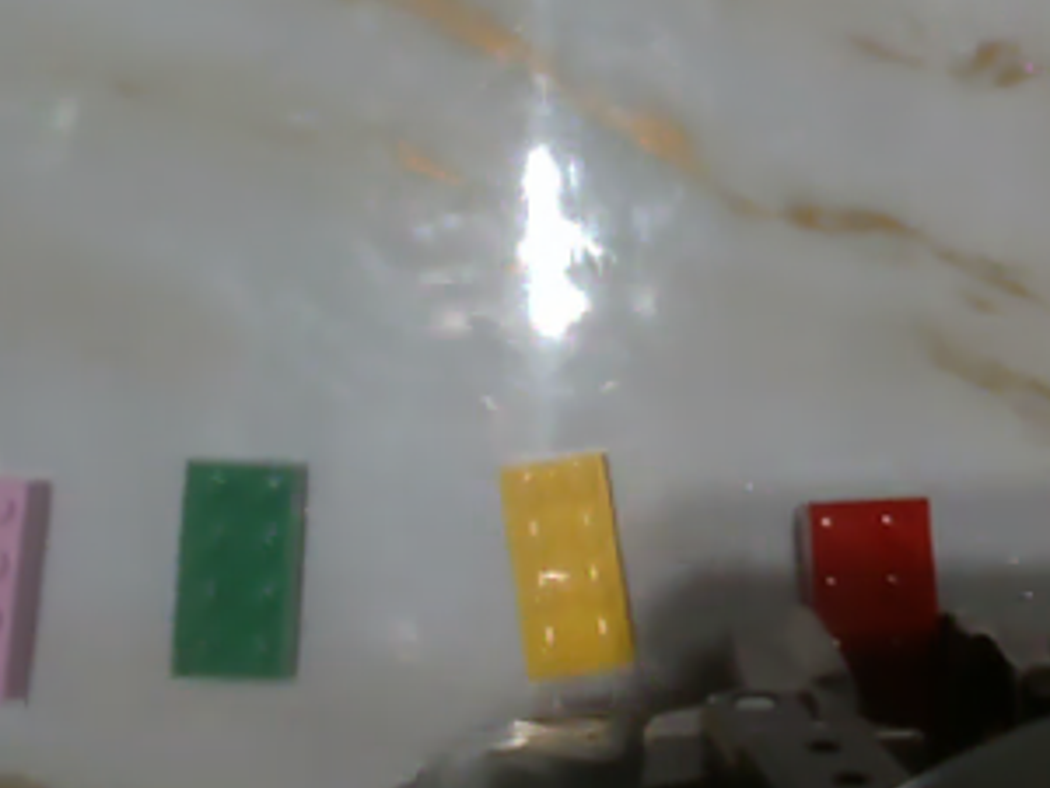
[request] If you removed whichever of the green block @ (246, 495) or the yellow brick @ (572, 600) is further right in the image, which would remain?
[reply] The green block
[request] If sunlight bounced off a mirror at the yellow brick @ (572, 600) and landed on the green block @ (246, 495), which way in the frame would the reflected light travel, left or right?
[reply] Left
